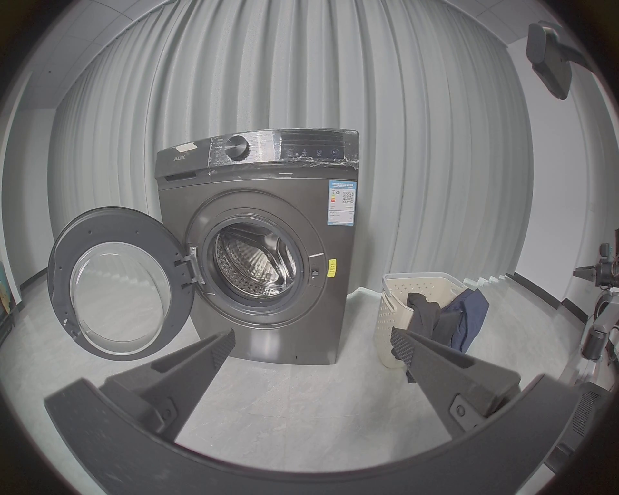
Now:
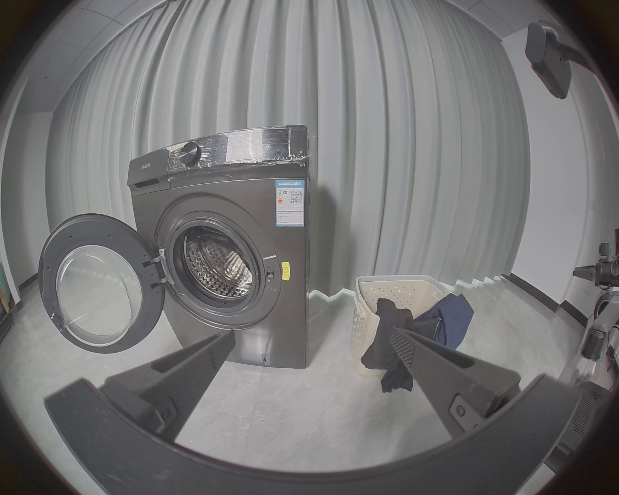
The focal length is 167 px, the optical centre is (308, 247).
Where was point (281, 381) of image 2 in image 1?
[312, 378]
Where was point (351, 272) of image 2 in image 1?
[369, 270]
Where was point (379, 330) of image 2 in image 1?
[412, 322]
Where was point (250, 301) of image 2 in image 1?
[291, 299]
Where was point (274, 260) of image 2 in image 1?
[321, 258]
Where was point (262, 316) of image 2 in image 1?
[301, 314]
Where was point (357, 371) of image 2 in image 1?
[382, 364]
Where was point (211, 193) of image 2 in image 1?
[258, 190]
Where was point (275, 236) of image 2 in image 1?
[325, 234]
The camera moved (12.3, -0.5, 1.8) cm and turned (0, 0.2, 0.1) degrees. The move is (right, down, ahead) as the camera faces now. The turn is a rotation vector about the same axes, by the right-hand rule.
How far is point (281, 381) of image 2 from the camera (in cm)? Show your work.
In image 1: (312, 378)
Lens distortion: too large to triangulate
Depth by eye: about 55.2 cm
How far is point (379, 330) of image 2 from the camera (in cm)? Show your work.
In image 1: (412, 322)
Lens distortion: too large to triangulate
Depth by eye: about 42.6 cm
